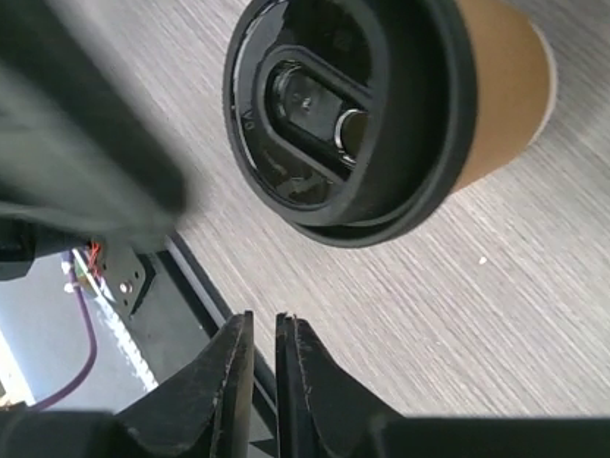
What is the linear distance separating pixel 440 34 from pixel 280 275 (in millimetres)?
225

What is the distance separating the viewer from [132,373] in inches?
20.62

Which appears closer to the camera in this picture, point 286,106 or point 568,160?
point 286,106

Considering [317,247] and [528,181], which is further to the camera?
[317,247]

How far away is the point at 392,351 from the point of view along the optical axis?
299mm

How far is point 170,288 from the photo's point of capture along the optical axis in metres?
0.45

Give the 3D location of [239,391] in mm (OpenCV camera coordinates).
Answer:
(-12, 31, 108)

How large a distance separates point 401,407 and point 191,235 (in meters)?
0.19

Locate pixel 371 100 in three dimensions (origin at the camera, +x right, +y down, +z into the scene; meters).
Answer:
(0.016, -0.031, 0.143)

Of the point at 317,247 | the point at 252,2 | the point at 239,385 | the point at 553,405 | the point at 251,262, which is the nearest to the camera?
the point at 239,385

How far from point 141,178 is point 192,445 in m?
0.06

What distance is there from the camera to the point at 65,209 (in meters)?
0.12

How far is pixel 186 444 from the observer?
0.203 feet

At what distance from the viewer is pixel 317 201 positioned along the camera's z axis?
6.53 inches

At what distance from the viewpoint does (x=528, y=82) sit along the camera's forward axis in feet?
0.61

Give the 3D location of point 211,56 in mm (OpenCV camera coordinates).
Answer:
(-57, -105, 352)

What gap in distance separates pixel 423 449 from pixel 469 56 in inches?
5.07

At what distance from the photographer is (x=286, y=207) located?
17.4 centimetres

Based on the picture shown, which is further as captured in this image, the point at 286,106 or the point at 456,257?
the point at 456,257

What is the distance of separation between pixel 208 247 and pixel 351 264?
12.8cm

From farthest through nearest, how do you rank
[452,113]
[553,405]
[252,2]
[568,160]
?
1. [553,405]
2. [568,160]
3. [252,2]
4. [452,113]

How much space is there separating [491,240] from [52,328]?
571 mm

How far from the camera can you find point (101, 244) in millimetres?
497
